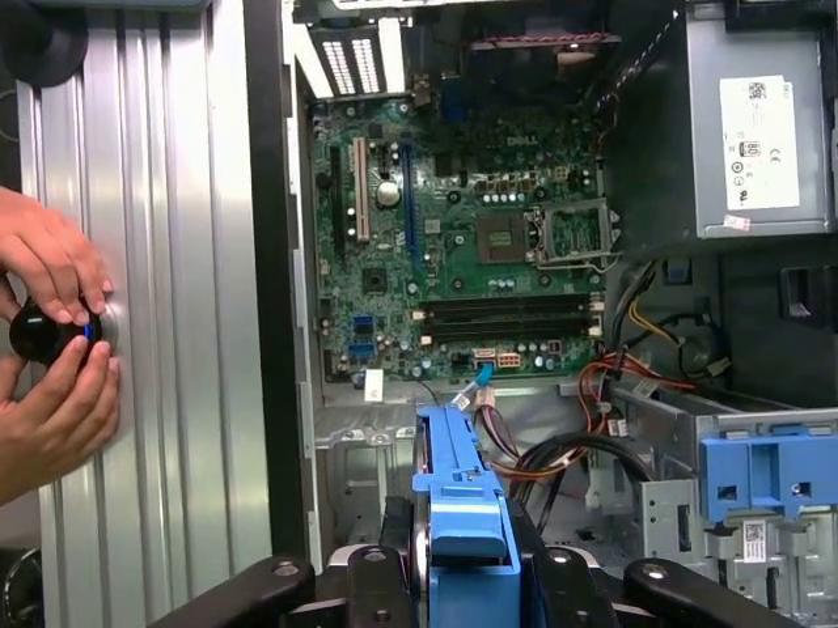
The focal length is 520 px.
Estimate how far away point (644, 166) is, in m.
0.37
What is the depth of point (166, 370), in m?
0.47
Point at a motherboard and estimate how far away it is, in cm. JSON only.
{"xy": [464, 234], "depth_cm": 44.5}
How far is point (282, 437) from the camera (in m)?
0.29
